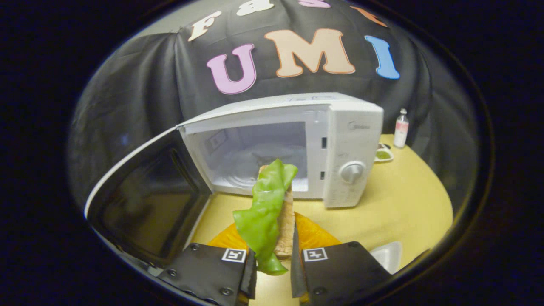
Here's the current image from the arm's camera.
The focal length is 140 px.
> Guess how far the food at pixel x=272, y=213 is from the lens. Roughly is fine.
approximately 9 cm
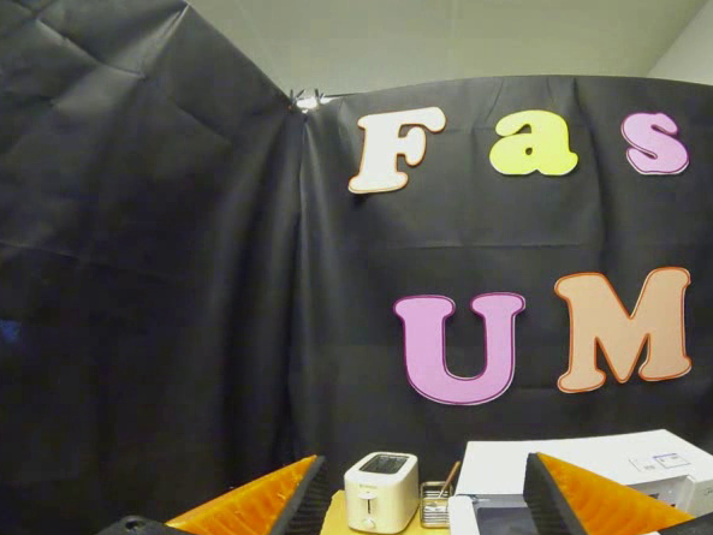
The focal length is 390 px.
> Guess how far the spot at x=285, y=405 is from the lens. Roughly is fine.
approximately 89 cm
